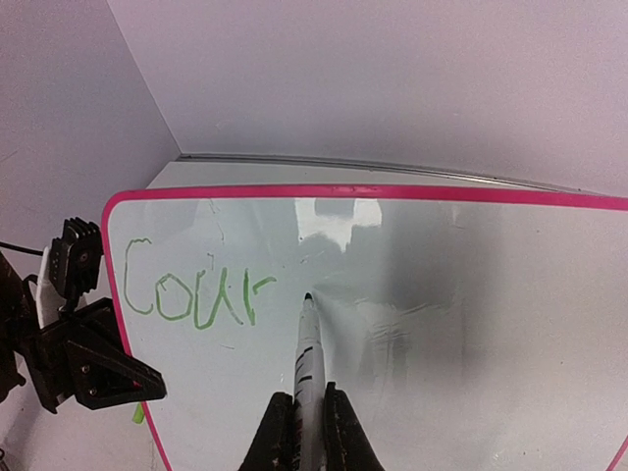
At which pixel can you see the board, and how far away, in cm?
[442,324], 14.4 cm

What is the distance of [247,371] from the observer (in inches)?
6.97

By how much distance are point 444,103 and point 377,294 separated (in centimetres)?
39.6

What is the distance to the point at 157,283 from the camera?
0.184m

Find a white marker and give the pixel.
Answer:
(309, 353)

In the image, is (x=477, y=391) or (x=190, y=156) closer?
(x=477, y=391)

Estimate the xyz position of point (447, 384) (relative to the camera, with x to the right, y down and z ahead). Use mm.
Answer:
(70, 73, 146)

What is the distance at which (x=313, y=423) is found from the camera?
0.076 metres

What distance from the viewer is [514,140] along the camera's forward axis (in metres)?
0.425

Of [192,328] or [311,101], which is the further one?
[311,101]

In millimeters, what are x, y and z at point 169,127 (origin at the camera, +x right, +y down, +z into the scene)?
(-329, -264, 738)

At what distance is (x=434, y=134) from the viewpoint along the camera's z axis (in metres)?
0.485

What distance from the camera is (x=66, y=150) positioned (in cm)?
51.2

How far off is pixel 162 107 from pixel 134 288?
0.642 m

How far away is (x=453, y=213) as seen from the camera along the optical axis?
0.135 m

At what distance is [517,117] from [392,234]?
0.400 meters

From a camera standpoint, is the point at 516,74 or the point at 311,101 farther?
the point at 311,101

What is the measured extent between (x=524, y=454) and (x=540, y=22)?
1.420ft

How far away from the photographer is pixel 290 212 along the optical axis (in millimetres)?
155
